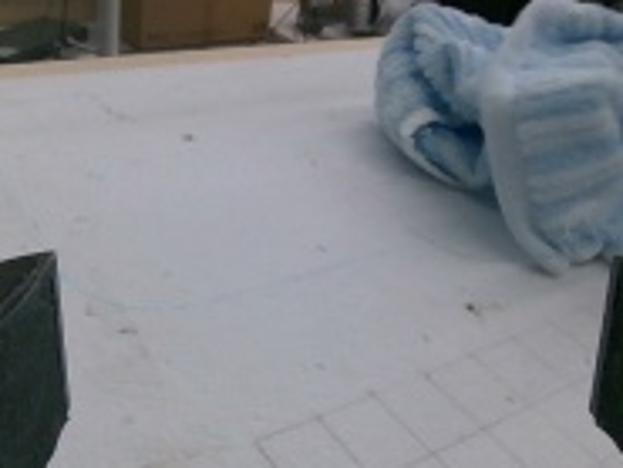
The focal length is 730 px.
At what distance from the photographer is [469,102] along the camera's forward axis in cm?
31.1

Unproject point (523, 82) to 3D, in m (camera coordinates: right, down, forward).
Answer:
(0.080, -0.057, 0.286)

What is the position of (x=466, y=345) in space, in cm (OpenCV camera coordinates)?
(4.8, 3.5, 23.3)

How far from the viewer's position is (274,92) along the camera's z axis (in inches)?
15.92

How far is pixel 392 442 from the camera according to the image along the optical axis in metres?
0.191

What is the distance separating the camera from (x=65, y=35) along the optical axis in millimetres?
2235

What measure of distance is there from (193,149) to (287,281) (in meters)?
0.106

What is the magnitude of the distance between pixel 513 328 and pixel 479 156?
0.325ft

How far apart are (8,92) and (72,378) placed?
209 mm

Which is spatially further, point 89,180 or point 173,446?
point 89,180

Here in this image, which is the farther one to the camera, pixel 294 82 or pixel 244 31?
pixel 244 31

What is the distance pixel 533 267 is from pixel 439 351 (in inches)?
2.94

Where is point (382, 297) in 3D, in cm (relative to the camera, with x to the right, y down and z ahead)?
(2.3, 2.2, 24.9)

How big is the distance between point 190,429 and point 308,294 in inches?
2.86

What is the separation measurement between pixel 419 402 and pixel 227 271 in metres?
0.080

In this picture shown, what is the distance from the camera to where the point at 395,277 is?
261 millimetres

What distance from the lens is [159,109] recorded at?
0.359 m

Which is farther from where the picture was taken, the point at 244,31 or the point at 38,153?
the point at 244,31

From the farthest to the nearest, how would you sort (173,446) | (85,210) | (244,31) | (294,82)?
1. (244,31)
2. (294,82)
3. (85,210)
4. (173,446)

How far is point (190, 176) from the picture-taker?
30.3 cm

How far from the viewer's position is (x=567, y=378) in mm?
226

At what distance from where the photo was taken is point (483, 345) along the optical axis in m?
0.234

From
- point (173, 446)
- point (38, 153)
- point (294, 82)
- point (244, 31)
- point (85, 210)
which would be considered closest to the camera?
point (173, 446)
